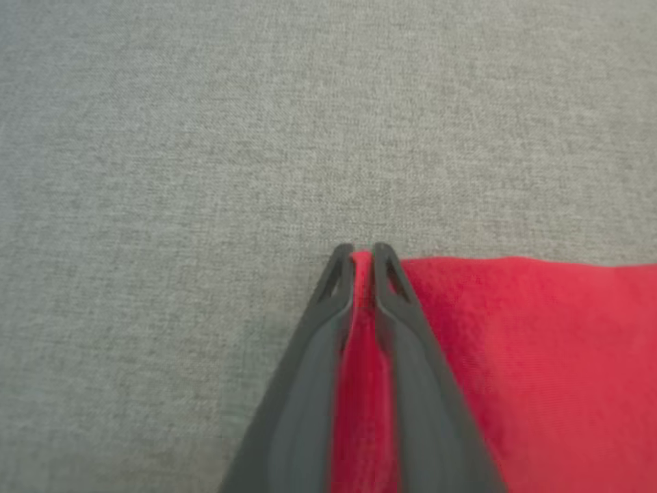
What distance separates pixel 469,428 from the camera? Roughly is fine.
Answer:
5 cm
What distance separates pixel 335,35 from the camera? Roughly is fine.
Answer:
13 cm
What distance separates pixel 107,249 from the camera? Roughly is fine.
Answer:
11 cm
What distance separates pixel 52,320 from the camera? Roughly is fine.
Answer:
10 cm
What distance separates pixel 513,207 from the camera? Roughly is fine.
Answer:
10 cm
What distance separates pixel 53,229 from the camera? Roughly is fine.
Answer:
11 cm
